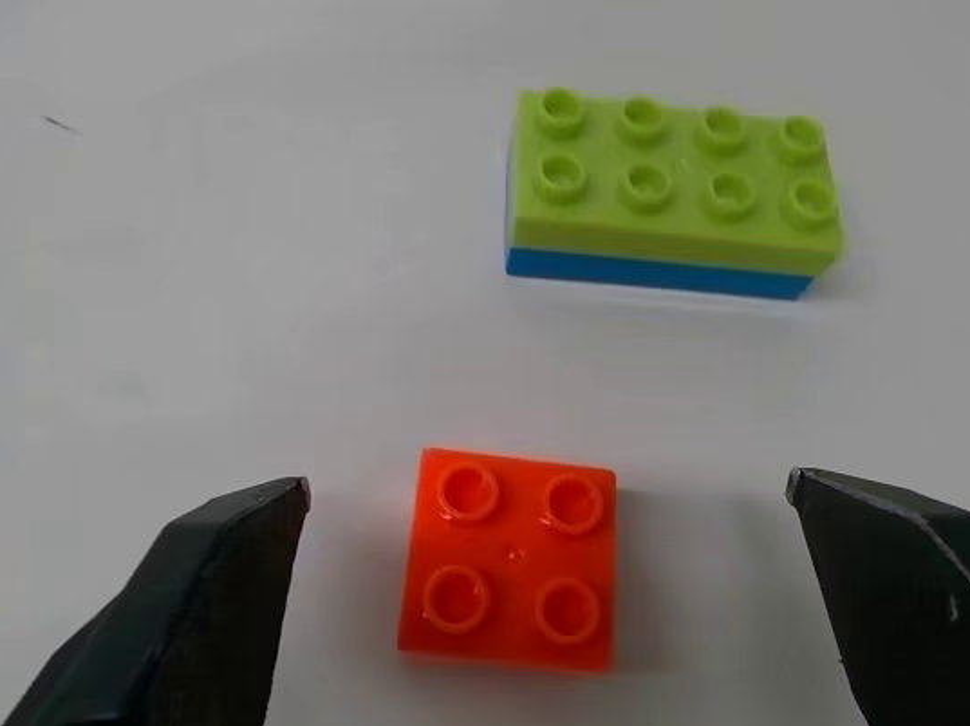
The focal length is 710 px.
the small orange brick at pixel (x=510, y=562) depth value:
10 cm
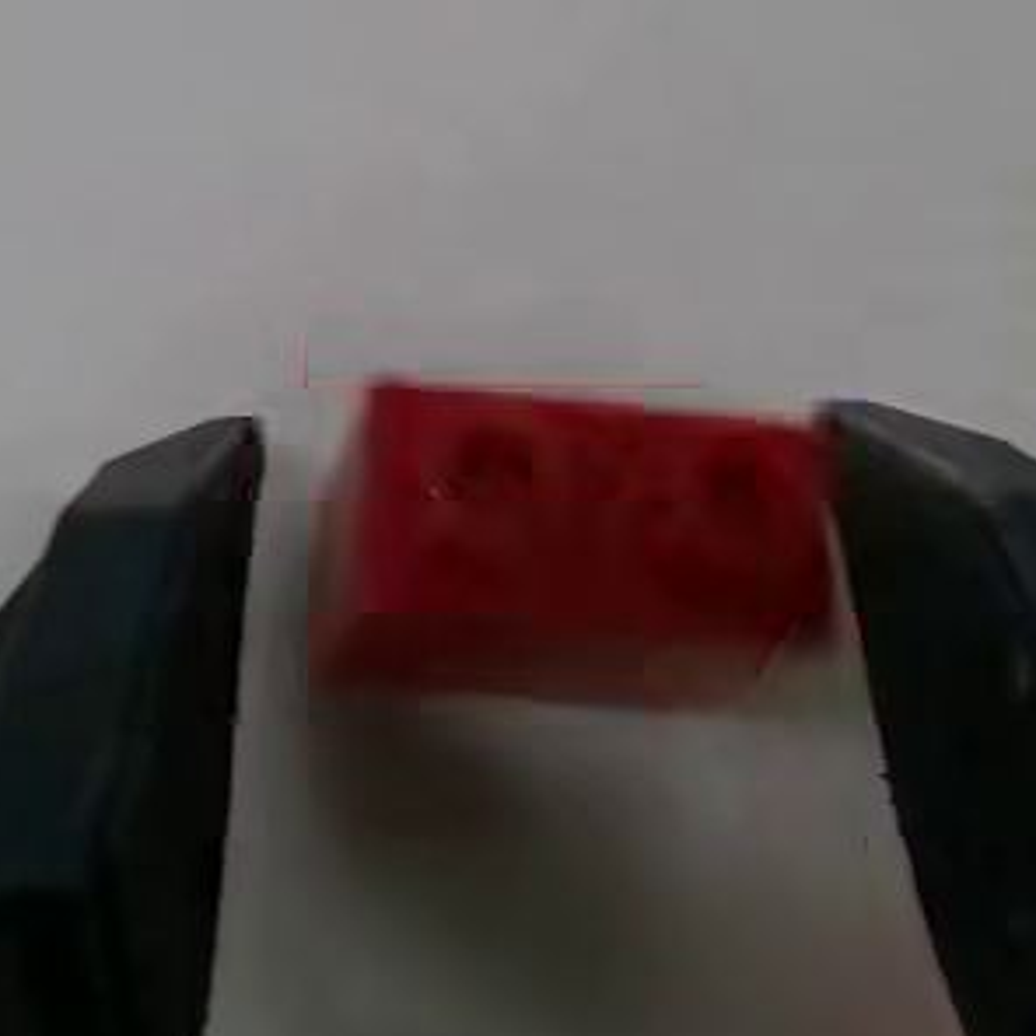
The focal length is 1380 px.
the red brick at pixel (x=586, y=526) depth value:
9 cm
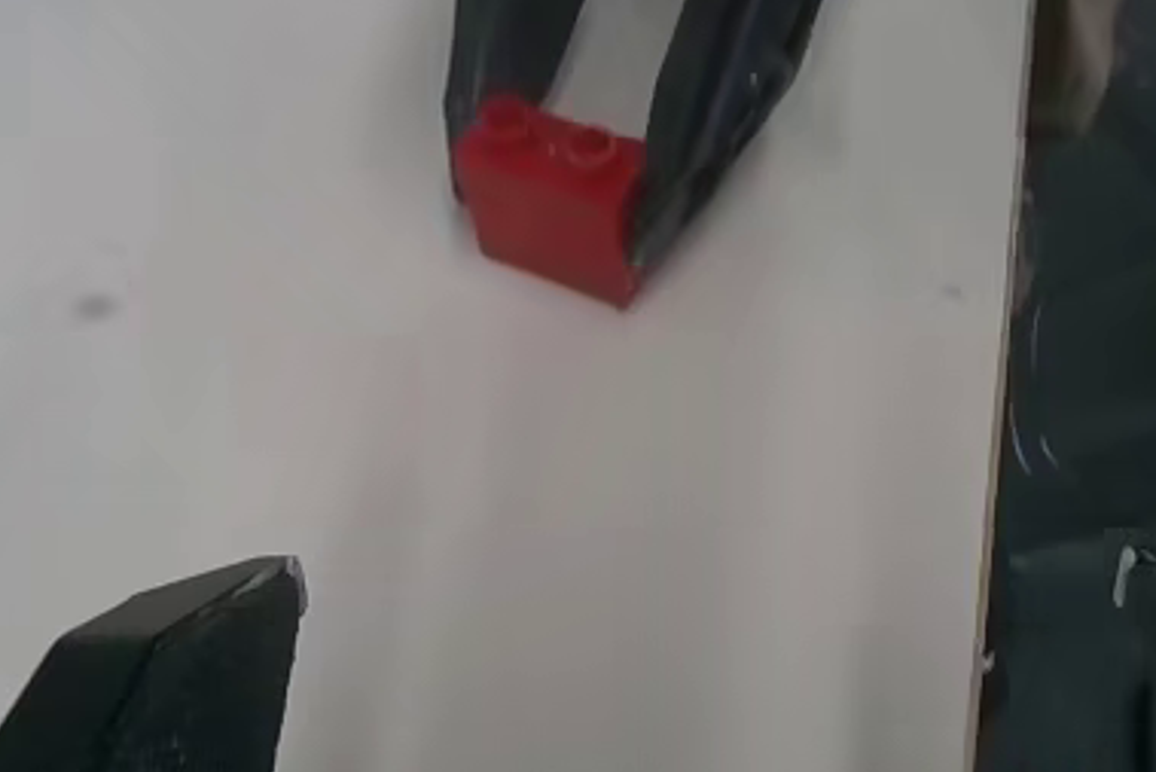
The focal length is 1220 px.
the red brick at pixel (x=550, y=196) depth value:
21 cm
